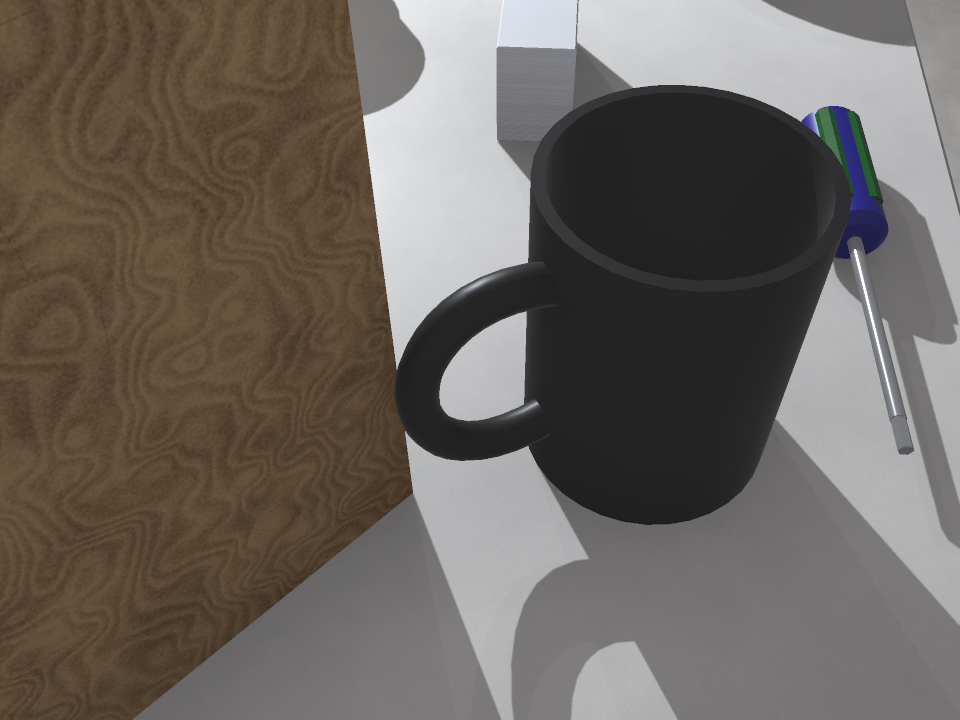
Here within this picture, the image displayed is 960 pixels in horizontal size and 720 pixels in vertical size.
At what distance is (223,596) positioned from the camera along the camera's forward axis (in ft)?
0.72

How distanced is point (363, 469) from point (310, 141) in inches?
3.74

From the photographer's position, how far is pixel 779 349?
0.20 metres

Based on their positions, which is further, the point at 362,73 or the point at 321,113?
the point at 362,73

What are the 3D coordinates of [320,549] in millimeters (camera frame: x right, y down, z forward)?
(-39, 46, 238)

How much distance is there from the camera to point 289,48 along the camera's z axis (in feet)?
0.48

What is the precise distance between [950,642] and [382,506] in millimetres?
140

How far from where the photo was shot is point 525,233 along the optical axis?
31.9 centimetres

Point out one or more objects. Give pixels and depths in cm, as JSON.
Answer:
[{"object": "mug", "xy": [631, 343], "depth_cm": 19.8}]

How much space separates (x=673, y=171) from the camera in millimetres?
240

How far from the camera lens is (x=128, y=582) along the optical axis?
19.0cm

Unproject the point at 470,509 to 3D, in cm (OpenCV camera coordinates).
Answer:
(-0.2, 3.9, 25.3)

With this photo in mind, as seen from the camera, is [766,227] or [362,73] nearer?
[766,227]

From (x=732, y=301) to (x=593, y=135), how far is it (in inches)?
2.41

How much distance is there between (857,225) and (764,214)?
7.5 centimetres

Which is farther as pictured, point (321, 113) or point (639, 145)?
point (639, 145)

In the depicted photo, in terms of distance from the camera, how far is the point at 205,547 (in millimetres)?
202

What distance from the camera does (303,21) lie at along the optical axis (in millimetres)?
144
